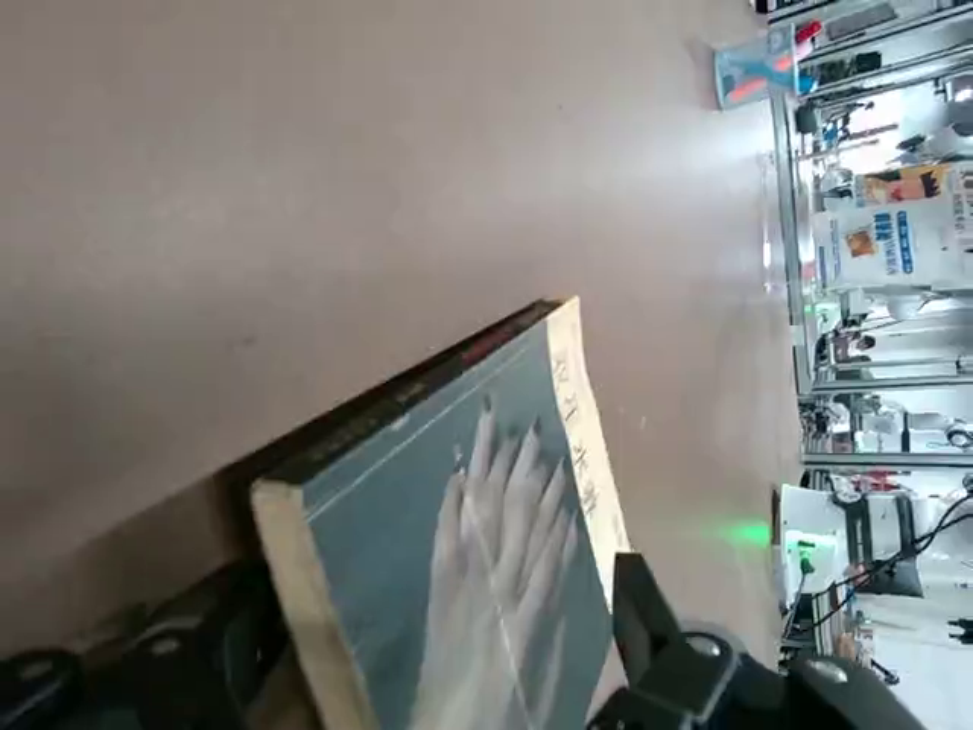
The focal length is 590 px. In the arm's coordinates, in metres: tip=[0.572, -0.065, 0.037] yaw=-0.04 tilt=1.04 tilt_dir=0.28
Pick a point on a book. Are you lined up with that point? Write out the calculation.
Book: pixel (444, 536)
Going straight down, the gripper lands at: (435, 562)
Gap right in the picture: about 0.005 m
Gap up in the picture: about 0.006 m
Picture right, in the arm's axes = (cos(yaw), sin(yaw)) = (cos(-0.04), sin(-0.04)) = (0.999, -0.040)
Picture up, in the arm's axes = (-sin(yaw), cos(yaw)) = (0.040, 0.999)
Move = gap right * picture right + gap up * picture up = 0.005 * (0.999, -0.040) + 0.006 * (0.040, 0.999) = (0.005, 0.006) m
Goal = tip + move = (0.572, -0.065) + (0.005, 0.006) = (0.577, -0.059) m
Length of the move = sqrt(0.005^2 + 0.006^2) = 0.008 m
Lined up (within 0.02 m)? 0.008 < 0.02, so yes
